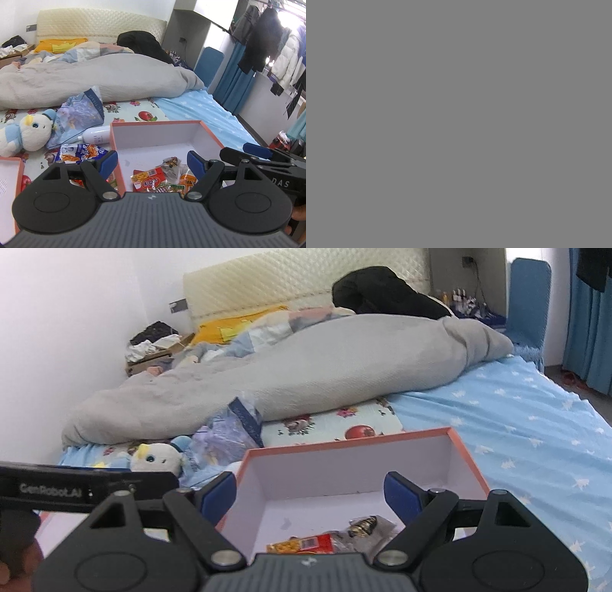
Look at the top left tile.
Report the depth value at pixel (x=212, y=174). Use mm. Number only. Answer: 79
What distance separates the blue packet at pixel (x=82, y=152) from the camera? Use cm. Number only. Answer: 39
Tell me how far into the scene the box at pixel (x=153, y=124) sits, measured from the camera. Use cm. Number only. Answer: 45
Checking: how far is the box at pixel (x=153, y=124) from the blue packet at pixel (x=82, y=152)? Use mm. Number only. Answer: 240
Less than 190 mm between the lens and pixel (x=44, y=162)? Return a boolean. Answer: false
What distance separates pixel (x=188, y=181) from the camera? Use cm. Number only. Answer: 40
